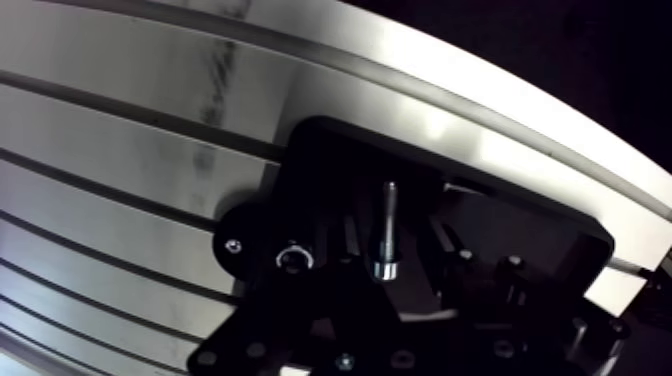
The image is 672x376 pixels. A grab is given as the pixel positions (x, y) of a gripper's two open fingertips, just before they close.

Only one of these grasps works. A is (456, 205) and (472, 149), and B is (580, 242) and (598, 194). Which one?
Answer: A

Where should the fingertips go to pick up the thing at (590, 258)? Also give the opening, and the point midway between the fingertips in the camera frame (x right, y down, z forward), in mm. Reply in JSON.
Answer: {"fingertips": [[478, 211], [498, 152]], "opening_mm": 31, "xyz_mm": [81, -5, 174]}

